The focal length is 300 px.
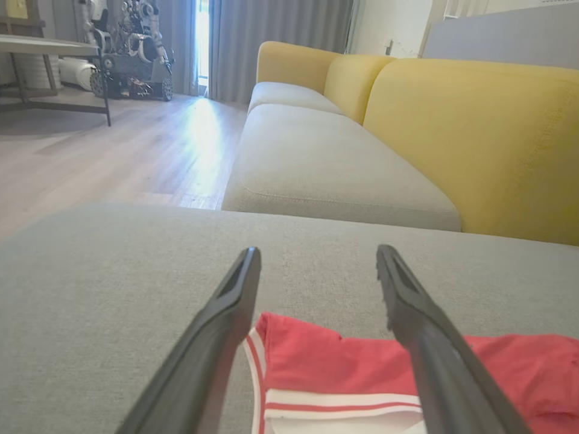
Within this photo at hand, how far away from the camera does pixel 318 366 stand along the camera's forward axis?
199 mm

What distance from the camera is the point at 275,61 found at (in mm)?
2688

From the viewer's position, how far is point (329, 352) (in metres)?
0.21

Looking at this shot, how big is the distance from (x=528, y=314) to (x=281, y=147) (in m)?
0.67

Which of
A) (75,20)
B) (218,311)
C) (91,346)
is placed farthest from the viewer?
(75,20)

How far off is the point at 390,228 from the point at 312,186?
0.23 meters

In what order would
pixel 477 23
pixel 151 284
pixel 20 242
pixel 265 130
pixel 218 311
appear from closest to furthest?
pixel 218 311 < pixel 151 284 < pixel 20 242 < pixel 265 130 < pixel 477 23

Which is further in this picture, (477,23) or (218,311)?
(477,23)

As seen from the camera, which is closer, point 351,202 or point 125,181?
point 351,202

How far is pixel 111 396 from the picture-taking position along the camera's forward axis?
197mm

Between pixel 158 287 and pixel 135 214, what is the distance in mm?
173

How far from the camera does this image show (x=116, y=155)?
159.3cm

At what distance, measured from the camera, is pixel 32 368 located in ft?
0.69

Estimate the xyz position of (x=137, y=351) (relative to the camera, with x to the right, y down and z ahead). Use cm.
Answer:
(-11.6, 10.2, 22.8)

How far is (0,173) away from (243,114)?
2116 millimetres

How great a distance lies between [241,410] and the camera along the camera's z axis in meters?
0.20

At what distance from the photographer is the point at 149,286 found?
0.29 meters

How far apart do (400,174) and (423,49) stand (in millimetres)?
1305

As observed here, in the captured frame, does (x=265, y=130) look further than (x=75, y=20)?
No

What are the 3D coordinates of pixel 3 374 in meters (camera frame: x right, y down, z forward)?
(-0.197, 0.109, 0.205)

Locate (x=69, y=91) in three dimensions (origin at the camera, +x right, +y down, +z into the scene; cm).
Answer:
(-201.7, -115.4, 285.6)

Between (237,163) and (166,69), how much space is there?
2776mm

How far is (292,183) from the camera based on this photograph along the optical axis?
647mm
